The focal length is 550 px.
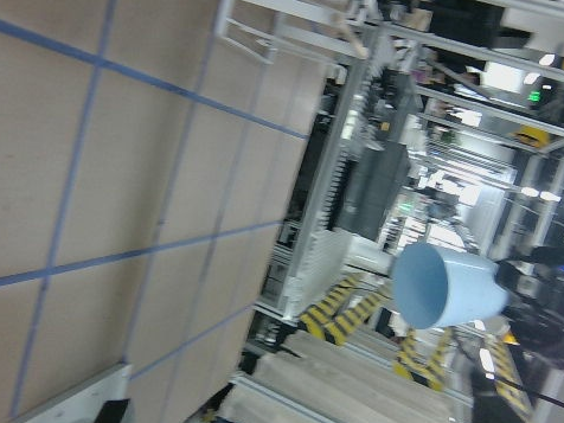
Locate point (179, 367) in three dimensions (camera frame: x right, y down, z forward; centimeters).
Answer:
(-21.7, 33.0, 116.6)

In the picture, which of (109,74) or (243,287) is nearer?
(109,74)

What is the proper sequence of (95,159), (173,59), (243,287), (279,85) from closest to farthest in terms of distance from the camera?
(95,159) → (173,59) → (279,85) → (243,287)

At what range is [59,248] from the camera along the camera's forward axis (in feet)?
2.206

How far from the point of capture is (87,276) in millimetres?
751

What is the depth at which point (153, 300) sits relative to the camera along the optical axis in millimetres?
961

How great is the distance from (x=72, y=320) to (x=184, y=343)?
422 millimetres

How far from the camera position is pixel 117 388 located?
0.908m

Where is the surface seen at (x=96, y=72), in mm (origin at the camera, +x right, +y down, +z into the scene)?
(-214, -160, 632)

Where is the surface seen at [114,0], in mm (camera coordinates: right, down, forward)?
(-190, -239, 619)

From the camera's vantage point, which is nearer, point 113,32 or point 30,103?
point 30,103

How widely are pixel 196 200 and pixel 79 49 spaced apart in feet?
1.441

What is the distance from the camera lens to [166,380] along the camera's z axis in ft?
3.668

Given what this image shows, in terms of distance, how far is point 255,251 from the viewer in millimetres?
1405

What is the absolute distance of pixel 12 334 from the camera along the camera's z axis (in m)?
0.641

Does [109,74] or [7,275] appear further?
[109,74]

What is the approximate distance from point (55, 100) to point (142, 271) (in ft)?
1.263

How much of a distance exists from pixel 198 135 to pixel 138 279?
0.256 meters

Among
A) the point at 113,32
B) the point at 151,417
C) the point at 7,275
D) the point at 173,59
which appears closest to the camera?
the point at 7,275

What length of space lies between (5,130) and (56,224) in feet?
0.532

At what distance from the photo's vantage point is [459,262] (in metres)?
0.618

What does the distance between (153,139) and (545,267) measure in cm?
53.8

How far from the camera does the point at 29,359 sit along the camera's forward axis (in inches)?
26.89
